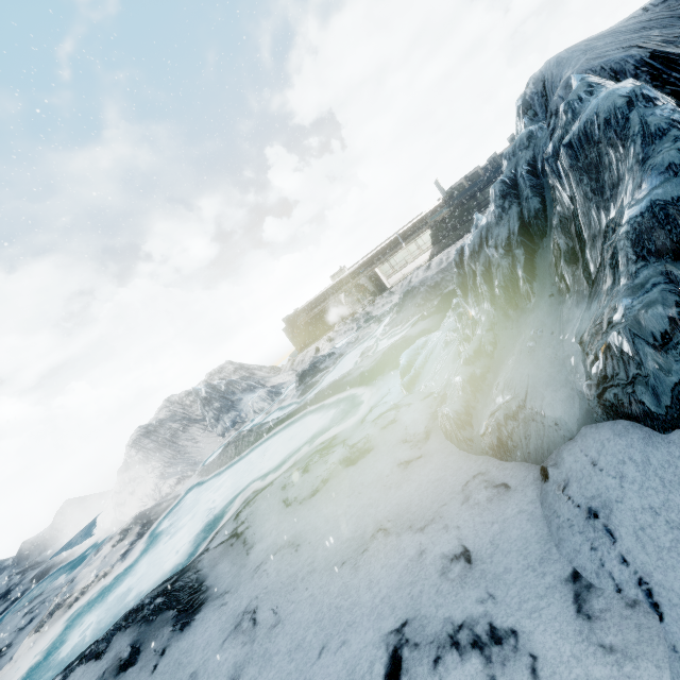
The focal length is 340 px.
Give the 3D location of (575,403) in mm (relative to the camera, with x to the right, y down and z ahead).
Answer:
(3207, 861, 4633)

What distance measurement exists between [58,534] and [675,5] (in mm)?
65336

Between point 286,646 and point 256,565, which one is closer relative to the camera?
point 286,646

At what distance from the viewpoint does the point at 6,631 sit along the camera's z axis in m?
18.5

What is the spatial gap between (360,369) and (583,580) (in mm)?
14324

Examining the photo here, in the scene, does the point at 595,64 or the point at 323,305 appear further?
the point at 323,305

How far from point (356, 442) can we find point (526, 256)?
648cm

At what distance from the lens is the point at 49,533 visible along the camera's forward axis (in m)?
46.4

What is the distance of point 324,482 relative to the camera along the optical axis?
30.2 feet

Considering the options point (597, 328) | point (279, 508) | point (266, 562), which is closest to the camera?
point (597, 328)

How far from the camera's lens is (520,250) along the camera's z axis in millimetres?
6180

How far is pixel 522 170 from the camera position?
21.1 feet

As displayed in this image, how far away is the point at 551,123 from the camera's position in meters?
5.49

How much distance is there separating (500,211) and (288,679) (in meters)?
8.46

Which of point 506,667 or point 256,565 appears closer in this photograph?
point 506,667

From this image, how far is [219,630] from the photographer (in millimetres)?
6629

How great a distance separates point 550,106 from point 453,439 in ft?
20.6

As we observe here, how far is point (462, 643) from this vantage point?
3.63 m

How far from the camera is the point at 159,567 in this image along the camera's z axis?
13438mm

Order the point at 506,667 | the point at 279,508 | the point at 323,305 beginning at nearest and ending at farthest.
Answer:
the point at 506,667 < the point at 279,508 < the point at 323,305

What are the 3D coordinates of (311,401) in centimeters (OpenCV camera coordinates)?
(-159, 345, 1920)

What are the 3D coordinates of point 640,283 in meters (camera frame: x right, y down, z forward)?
(3.16, -0.60, 3.58)

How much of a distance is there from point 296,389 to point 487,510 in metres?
21.9
